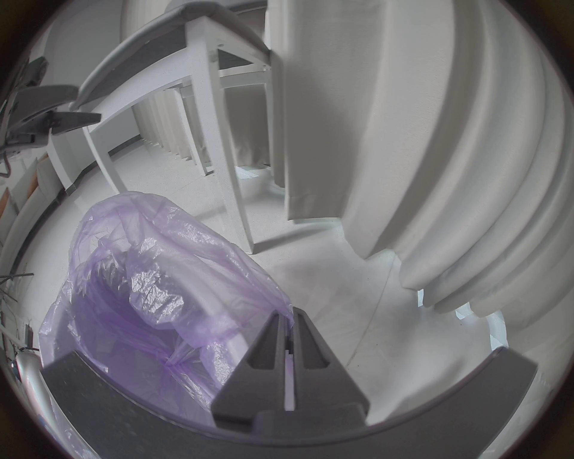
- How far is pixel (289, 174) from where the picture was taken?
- 0.321 m
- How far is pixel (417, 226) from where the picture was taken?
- 0.265 m
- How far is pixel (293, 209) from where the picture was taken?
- 0.395 m
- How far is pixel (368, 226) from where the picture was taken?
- 0.281 m
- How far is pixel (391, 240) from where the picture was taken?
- 0.297 m
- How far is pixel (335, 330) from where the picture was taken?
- 0.258 m
